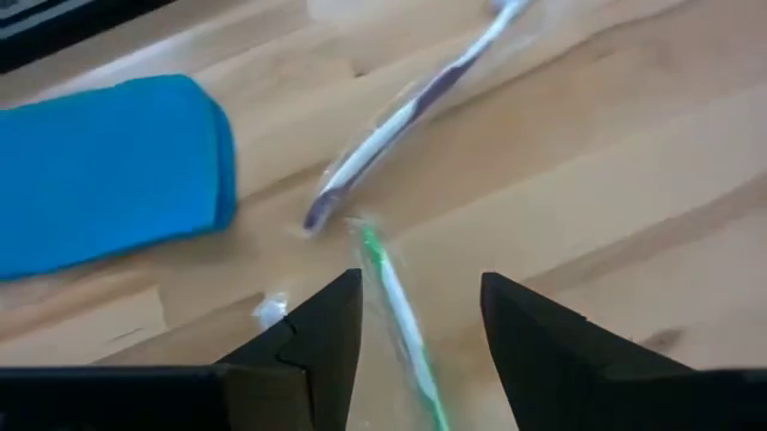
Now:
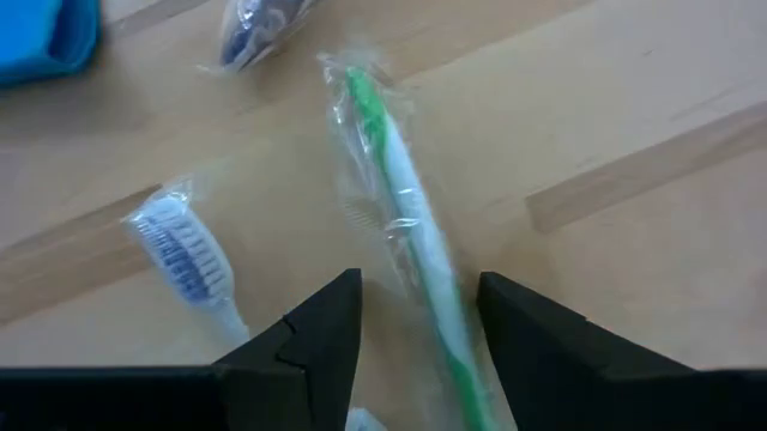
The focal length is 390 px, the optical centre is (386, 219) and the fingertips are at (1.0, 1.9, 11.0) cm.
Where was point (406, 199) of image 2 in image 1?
[394, 302]
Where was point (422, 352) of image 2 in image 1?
[403, 390]
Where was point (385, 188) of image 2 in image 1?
[381, 295]
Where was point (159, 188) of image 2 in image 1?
[265, 295]
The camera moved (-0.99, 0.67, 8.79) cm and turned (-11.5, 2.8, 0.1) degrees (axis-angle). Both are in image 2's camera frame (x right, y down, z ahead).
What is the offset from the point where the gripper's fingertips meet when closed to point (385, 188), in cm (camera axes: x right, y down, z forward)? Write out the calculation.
Match in image 1: (381, 295)
Lens distortion: small
Corrected for the turn = (381, 295) rotated by (11.5, -2.8, -0.1) degrees = (362, 216)
Shift in y = 216 − 188 = 28 px
Pixels from centre = 216 − 219 = -3 px
Depth = (focal length × move down − pixels from centre × move ahead) ÷ shift = (390 × 0.67 − (-3) × 8.79) ÷ 28 = (261.3 − (-26.37)) ÷ 28 = 287.67 ÷ 28 = 10.3 cm
Right of the camera = (x − centre x) × depth ÷ focal length = (385 − 386) × 10.3 ÷ 390 = 0.0 cm
Down from the camera = (y − centre y) × depth ÷ focal length = (188 − 219) × 10.3 ÷ 390 = -0.8 cm
Offset = (right, down, depth) − fingertips = (0.0, -0.8, 10.3) − (1.0, 1.9, 11.0) = (-1.0, -2.7, -0.7) cm
Would the fingertips close on that exact spot? no
